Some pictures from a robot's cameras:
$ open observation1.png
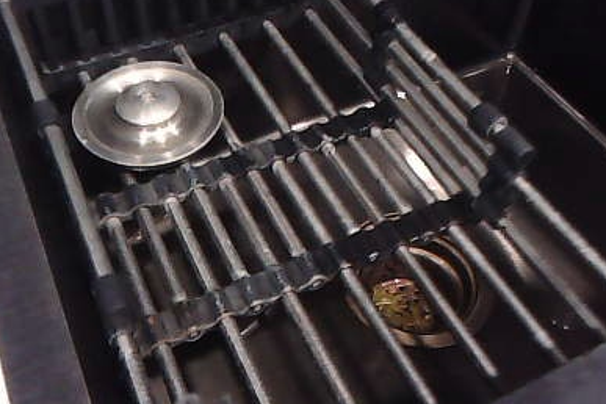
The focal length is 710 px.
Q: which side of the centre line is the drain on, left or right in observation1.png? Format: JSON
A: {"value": "right"}
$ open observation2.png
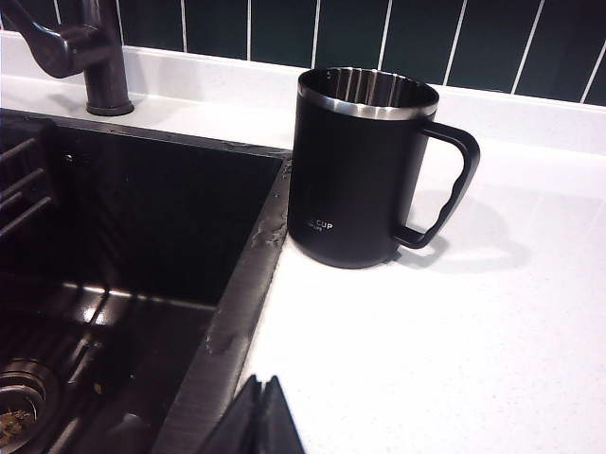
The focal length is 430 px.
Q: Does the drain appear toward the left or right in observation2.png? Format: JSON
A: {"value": "left"}
